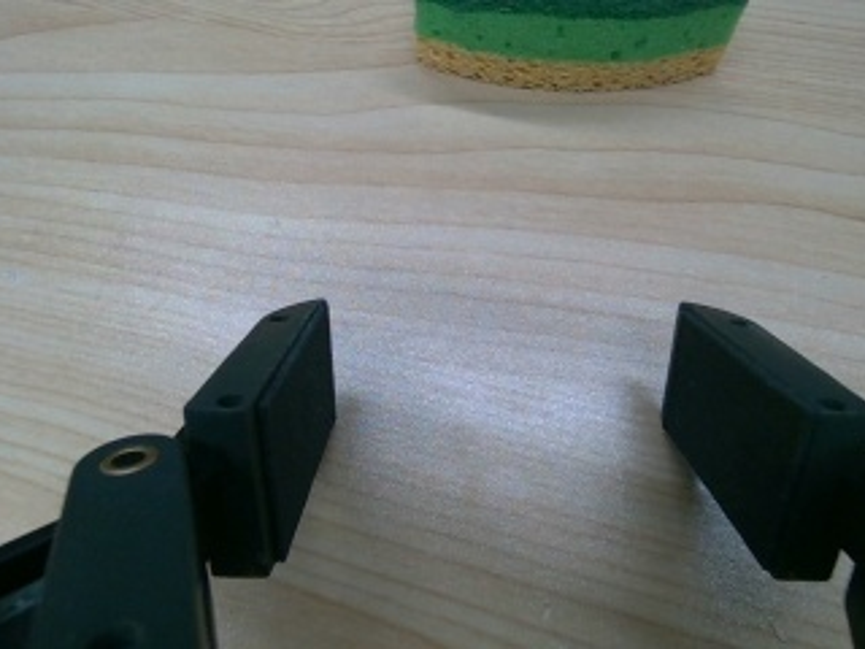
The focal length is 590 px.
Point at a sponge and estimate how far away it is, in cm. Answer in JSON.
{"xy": [577, 39], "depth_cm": 13.9}
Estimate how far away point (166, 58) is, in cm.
15.7
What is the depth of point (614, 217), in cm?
13.3
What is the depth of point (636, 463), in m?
0.106
